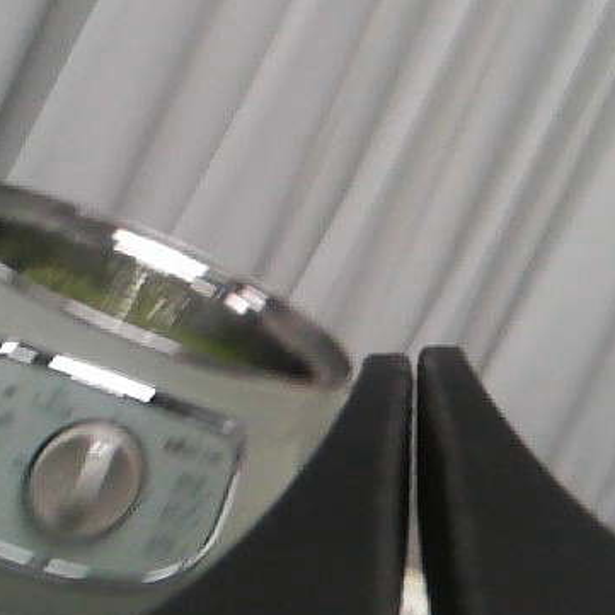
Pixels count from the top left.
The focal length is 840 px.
For alignment with the pot near [72, 402], is a rightward move of the end effector required? (Y/N)
N
Depth of the pot near [72, 402] from the viewer? (in m)
0.316 meters
